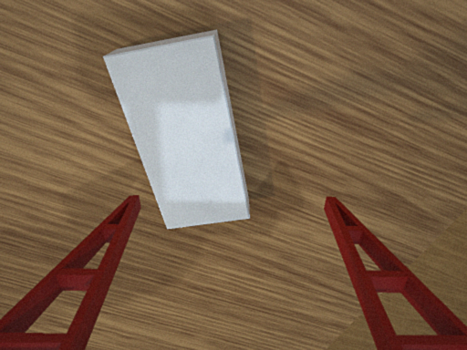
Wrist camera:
The gripper is lined up with the point at (x=333, y=299) once it moves 9.6 centimeters right and 16.9 centimeters down.
Looking down the gripper's axis, the fingertips are behind the box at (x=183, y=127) by 5.2 centimeters.
The axial distance from the jaws to the point at (x=333, y=299) is 7.2 centimeters.
From the lens, the point at (x=141, y=249) is about 27.3 centimeters away.
Aligning the TCP with the box requires a shift to the left.
The lateral offset of the point at (x=141, y=249) from the gripper fingertips is 7.9 centimeters left.
Counting only the direction the gripper points, the point at (x=264, y=120) is ahead of the jaw tips by 7.5 centimeters.
